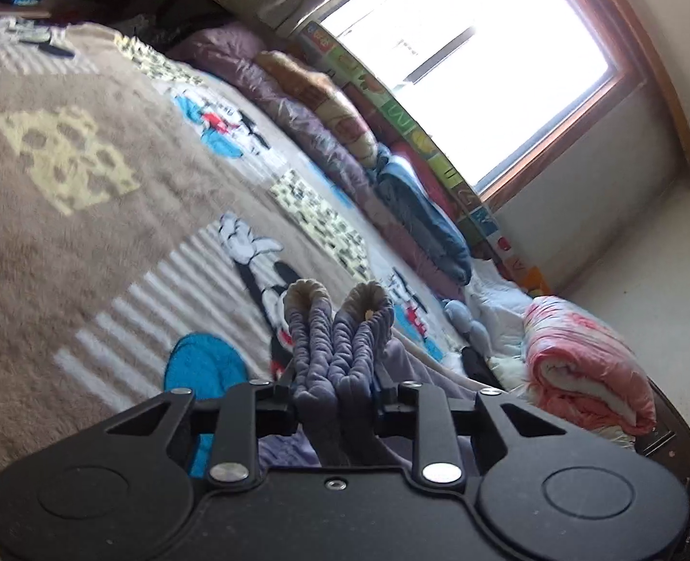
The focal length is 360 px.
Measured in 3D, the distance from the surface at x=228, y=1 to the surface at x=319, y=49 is 0.52 m.
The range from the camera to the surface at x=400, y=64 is 1.51 m.
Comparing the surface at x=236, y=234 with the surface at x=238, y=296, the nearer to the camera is the surface at x=238, y=296.
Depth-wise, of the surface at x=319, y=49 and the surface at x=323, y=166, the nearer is the surface at x=323, y=166.
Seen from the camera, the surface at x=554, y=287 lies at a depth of 1.93 m.
